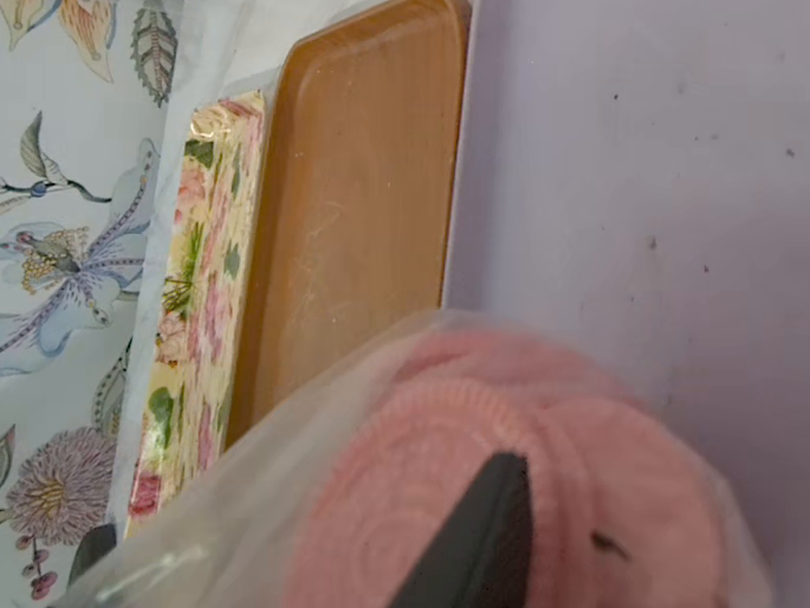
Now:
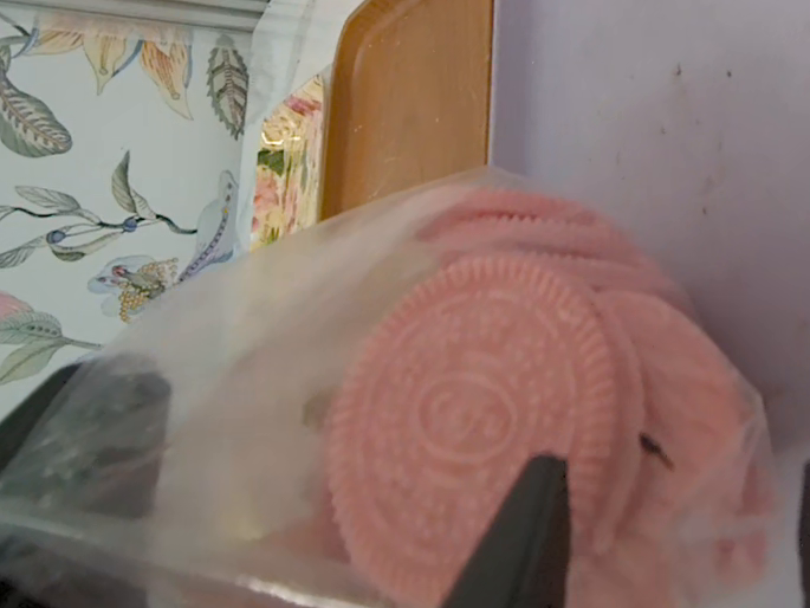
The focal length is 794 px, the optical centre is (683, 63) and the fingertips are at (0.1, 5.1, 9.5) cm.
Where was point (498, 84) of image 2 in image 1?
[460, 191]
